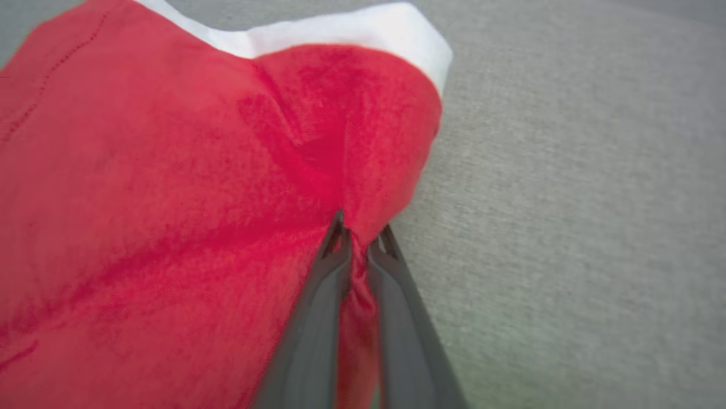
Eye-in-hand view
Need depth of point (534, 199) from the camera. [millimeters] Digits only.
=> 110
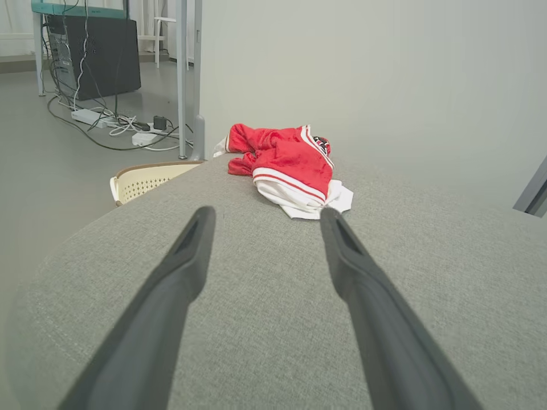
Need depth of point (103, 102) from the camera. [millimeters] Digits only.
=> 1688
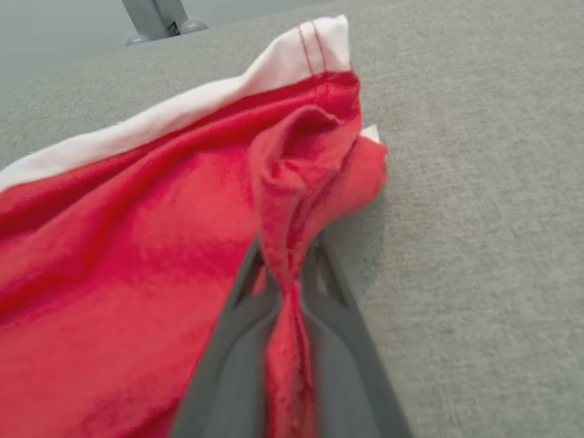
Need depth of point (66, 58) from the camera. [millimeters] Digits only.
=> 601
